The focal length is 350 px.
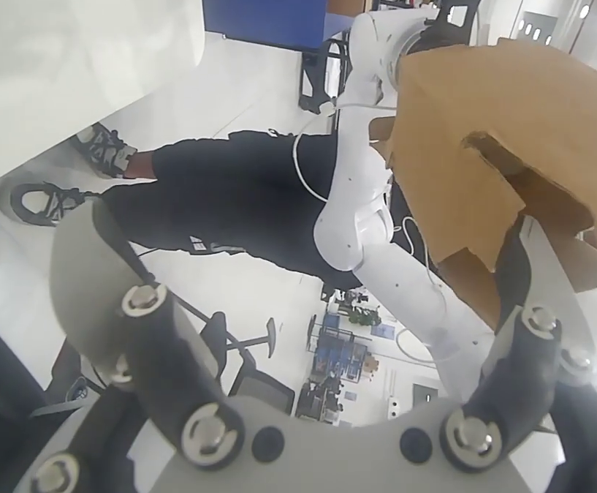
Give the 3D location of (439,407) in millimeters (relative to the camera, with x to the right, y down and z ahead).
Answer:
(26, 30, 65)

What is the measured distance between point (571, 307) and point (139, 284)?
107 millimetres

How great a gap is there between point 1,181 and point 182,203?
0.515 metres

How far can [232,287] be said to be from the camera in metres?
2.699

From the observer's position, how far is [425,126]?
15.3 centimetres

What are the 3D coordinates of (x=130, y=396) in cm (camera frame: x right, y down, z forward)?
(-3.5, 3.1, 8.1)

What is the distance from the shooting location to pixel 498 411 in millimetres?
64

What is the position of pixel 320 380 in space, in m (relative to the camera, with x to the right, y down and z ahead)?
(0.350, 2.065, 5.671)

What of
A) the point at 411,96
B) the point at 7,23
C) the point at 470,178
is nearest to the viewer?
the point at 470,178

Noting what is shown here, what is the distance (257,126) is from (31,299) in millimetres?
2076

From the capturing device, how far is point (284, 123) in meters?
3.138

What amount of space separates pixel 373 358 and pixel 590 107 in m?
6.330

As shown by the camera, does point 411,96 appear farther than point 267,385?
No

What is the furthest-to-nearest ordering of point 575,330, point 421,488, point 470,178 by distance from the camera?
1. point 470,178
2. point 575,330
3. point 421,488

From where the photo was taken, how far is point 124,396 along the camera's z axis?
8.1cm

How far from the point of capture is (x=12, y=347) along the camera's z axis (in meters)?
0.731

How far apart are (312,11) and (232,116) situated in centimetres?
172.5

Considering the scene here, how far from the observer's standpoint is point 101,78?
367mm

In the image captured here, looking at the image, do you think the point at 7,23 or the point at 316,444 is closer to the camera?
the point at 316,444

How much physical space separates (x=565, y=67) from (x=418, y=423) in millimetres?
172

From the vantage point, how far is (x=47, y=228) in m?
1.185

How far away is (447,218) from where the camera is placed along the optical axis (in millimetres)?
148
